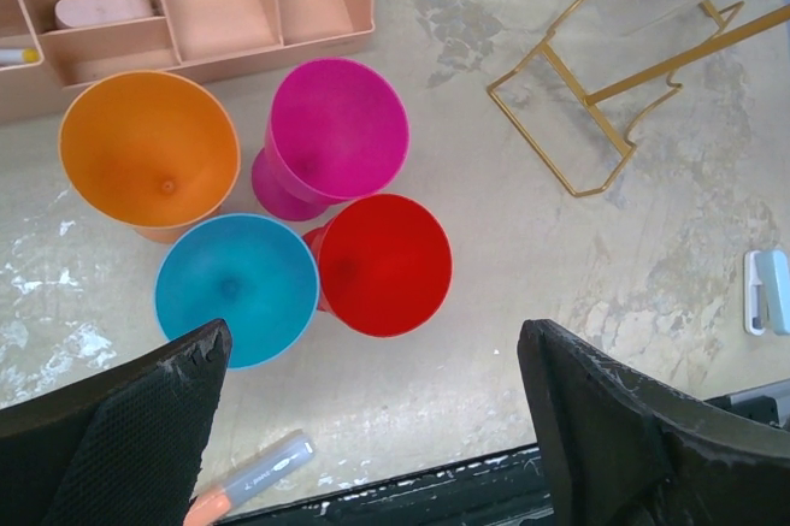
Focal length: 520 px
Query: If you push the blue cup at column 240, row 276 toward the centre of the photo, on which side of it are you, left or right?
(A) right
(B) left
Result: B
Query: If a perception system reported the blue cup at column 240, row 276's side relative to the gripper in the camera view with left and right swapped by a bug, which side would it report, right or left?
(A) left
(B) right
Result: B
